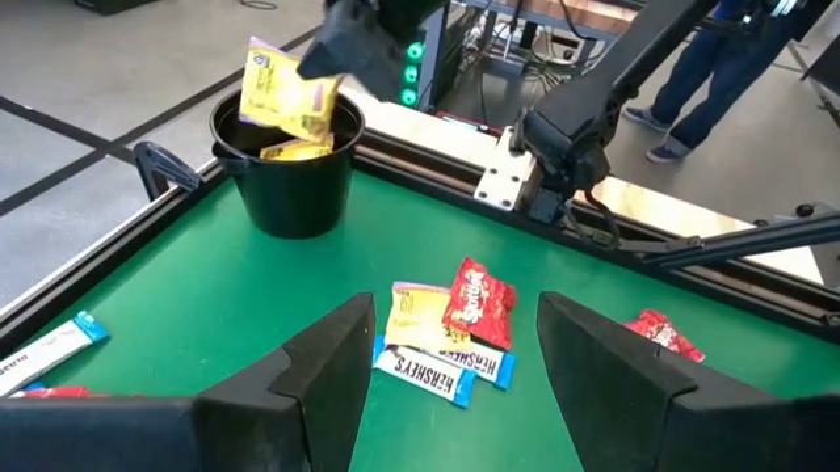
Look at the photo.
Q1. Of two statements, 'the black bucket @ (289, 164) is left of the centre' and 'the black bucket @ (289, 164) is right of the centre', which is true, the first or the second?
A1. the first

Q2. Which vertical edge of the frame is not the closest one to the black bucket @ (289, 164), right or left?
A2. right

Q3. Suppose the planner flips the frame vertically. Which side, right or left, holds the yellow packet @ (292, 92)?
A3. left

